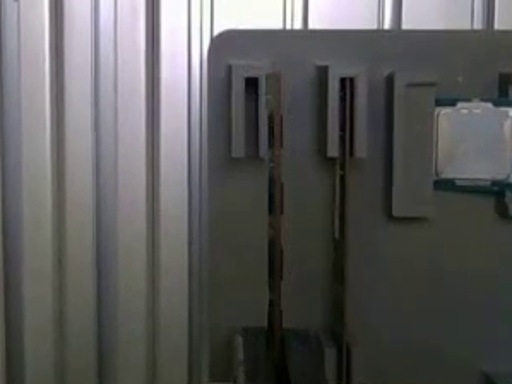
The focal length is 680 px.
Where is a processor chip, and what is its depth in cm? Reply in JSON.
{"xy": [476, 132], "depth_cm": 26.8}
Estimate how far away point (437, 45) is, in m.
0.273
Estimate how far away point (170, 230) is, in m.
0.283
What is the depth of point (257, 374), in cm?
13.3
